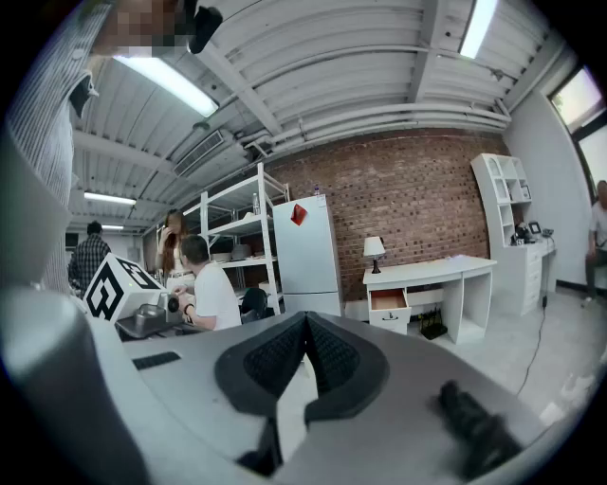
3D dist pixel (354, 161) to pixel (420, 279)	5.3ft.
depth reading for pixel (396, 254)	5.1ft.
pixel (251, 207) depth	7.1ft.
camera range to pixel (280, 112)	5.2ft.
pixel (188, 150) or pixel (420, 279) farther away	Pixel (188, 150).
